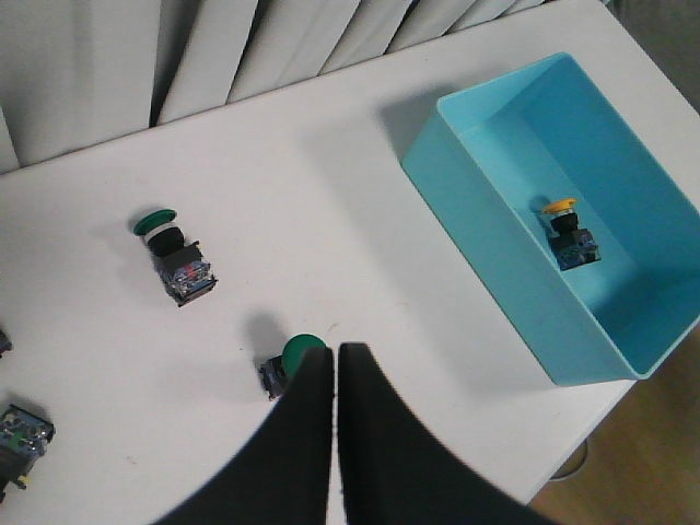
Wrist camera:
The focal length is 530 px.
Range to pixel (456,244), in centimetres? 59.4
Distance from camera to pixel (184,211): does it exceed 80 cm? no
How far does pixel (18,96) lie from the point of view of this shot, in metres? 0.403
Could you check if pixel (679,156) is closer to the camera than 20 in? no
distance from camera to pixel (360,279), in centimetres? 53.7
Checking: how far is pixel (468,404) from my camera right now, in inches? 20.5
